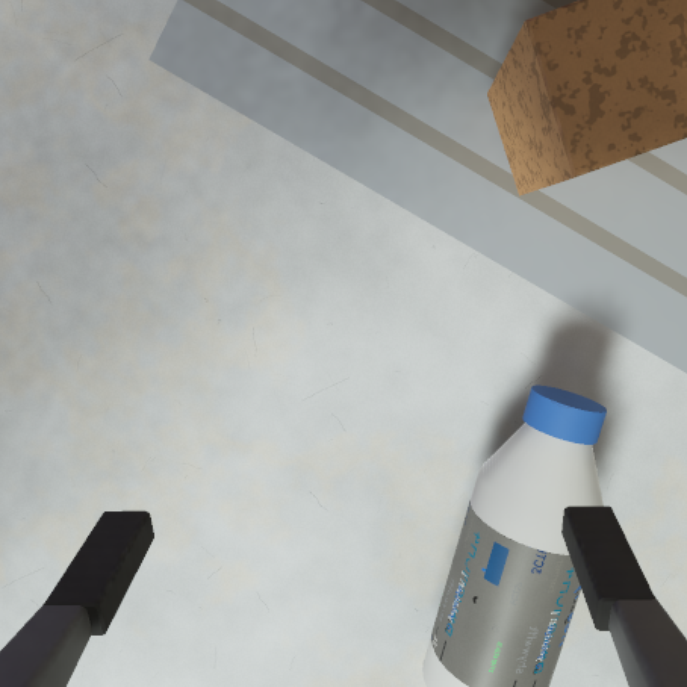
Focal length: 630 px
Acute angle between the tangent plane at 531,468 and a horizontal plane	42 degrees
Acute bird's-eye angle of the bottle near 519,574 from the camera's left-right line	76 degrees
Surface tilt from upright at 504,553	60 degrees
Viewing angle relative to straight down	12 degrees
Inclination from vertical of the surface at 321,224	90 degrees
